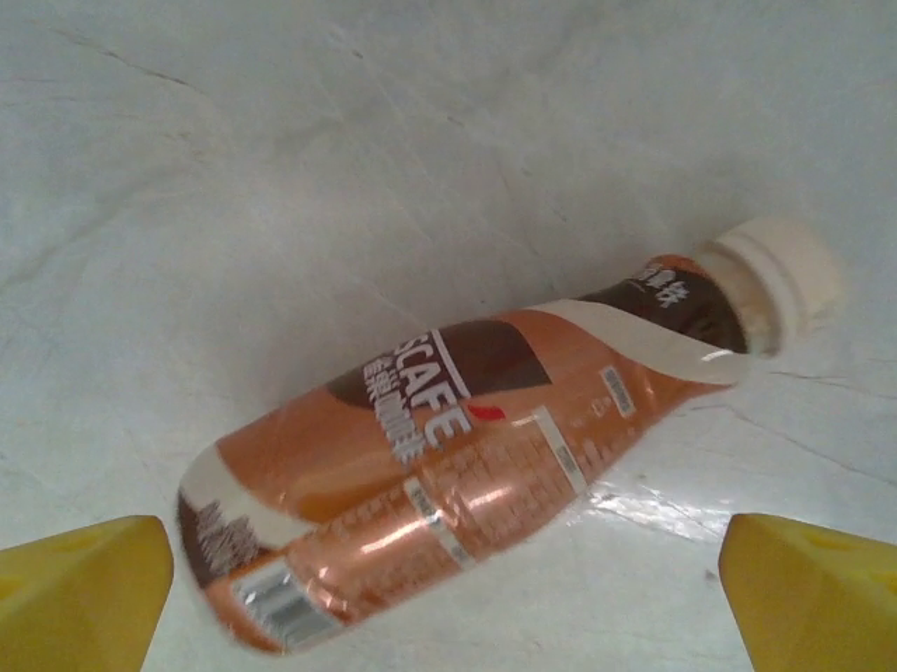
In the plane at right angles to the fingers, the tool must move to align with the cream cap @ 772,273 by 8 centimeters to the right and 3 centimeters up.
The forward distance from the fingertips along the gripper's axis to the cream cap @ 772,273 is 5 centimeters.
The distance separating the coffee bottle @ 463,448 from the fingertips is 3 centimeters.
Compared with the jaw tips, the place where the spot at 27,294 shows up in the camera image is higher.
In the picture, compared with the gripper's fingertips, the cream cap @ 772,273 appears higher.
